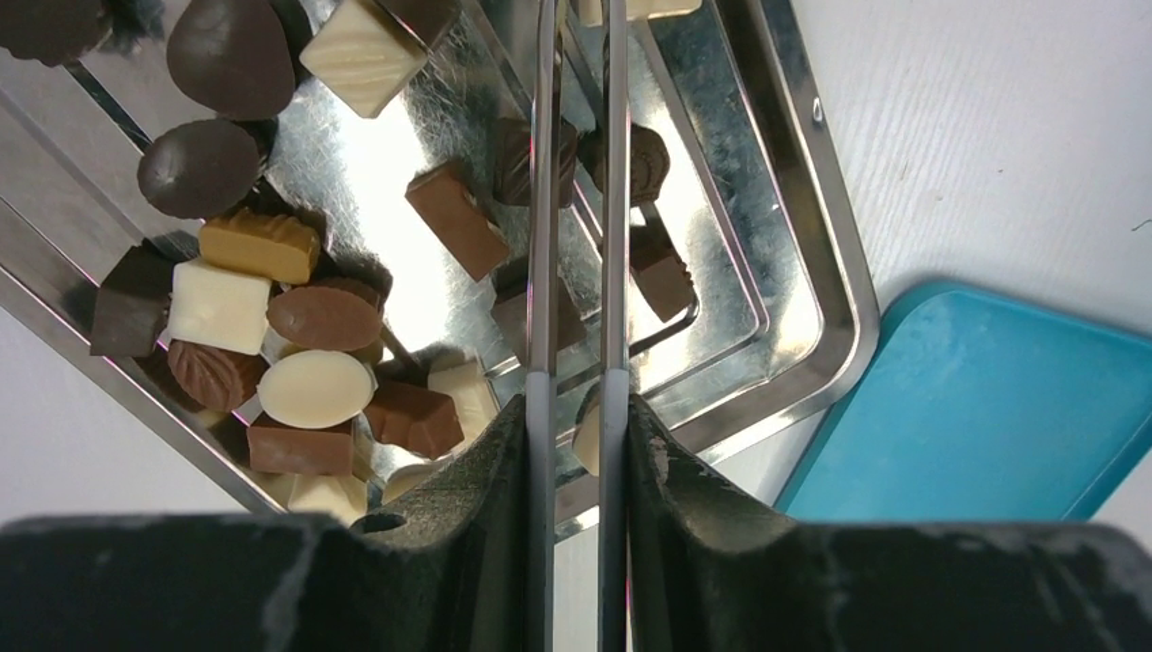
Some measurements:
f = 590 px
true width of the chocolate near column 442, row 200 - 1.5 cm
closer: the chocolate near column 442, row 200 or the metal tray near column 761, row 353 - the chocolate
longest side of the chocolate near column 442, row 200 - 3.6 cm
